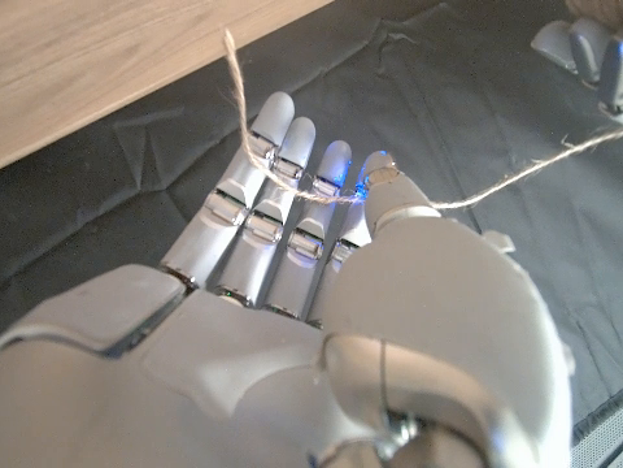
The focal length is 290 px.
Has the surface at (578,446) got more than 30 centimetres of space between it and the camera?
Answer: yep
Looking at this photo, is the surface at (110,35) farther from the camera than the surface at (515,44)?
Answer: nope
What distance separates the surface at (190,362) from the camera (centimetres)? Leave out the unit.
Answer: 5.7
